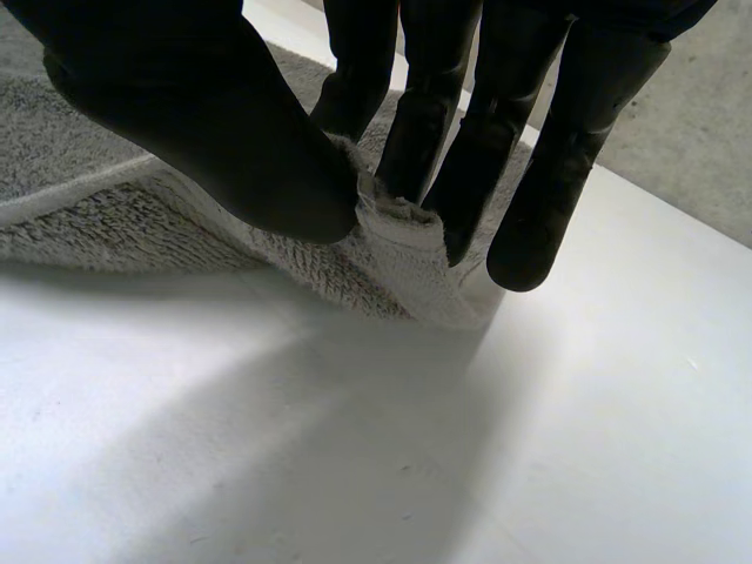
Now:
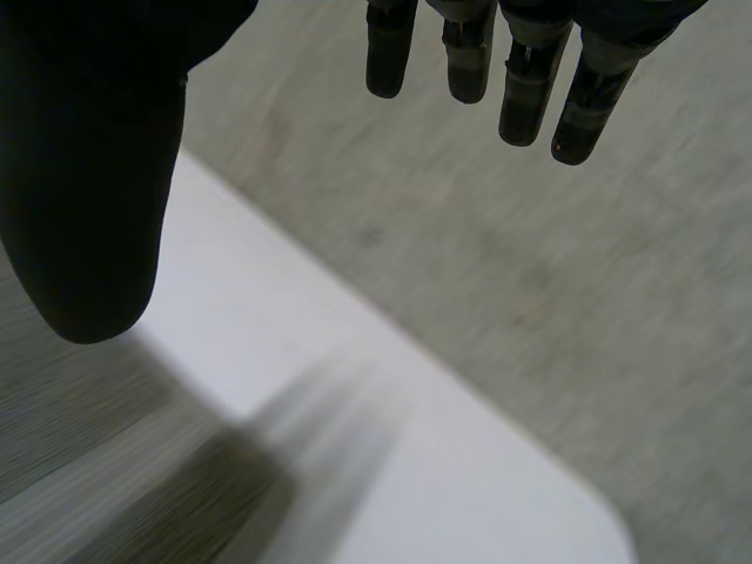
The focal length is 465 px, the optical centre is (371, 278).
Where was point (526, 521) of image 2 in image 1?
out of view
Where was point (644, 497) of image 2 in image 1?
out of view
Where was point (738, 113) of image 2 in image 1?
out of view
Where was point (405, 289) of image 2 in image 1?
[675, 158]
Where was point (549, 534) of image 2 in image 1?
out of view
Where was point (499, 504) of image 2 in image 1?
out of view
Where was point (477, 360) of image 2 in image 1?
out of view
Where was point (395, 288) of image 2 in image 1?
[662, 159]
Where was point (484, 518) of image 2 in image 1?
out of view
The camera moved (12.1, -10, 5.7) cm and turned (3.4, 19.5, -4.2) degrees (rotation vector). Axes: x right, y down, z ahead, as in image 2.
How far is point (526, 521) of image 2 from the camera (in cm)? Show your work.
In image 1: out of view, so can't triangulate
Depth: about 44.5 cm
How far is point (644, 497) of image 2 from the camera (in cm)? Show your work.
In image 1: out of view, so can't triangulate
Depth: about 53.0 cm
